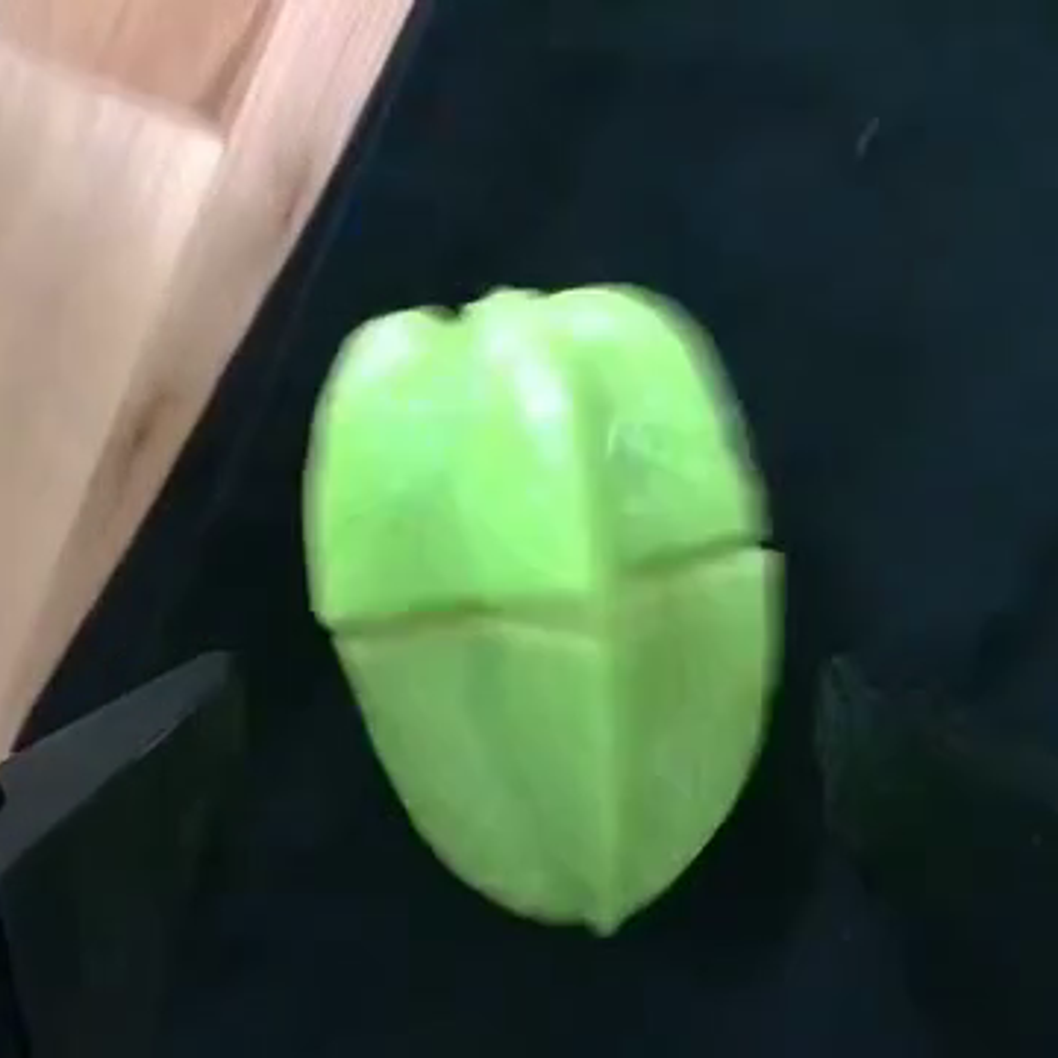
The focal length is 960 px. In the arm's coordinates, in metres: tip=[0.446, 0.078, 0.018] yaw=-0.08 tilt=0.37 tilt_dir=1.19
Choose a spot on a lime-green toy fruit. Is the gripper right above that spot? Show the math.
Lime-green toy fruit: at (542, 589)
Where the gripper would land: (549, 702)
Error right in the image ≈ -0.003 m
Error up in the image ≈ 0.014 m
Image right, in the arm's axes = (cos(yaw), sin(yaw)) = (cos(-0.08), sin(-0.08)) = (0.997, -0.080)
Image up, in the arm's axes = (-sin(yaw), cos(yaw)) = (0.080, 0.997)
Move = error right × image right + error up × image up = -0.003 × (0.997, -0.080) + 0.014 × (0.080, 0.997) = (-0.002, 0.014) m
Target = tip + move = (0.446, 0.078) + (-0.002, 0.014) = (0.444, 0.092) m
Distance to move = √((-0.002)² + 0.014²) = 0.014 m
Lined up (within 0.02 m)? 0.014 < 0.02, so yes
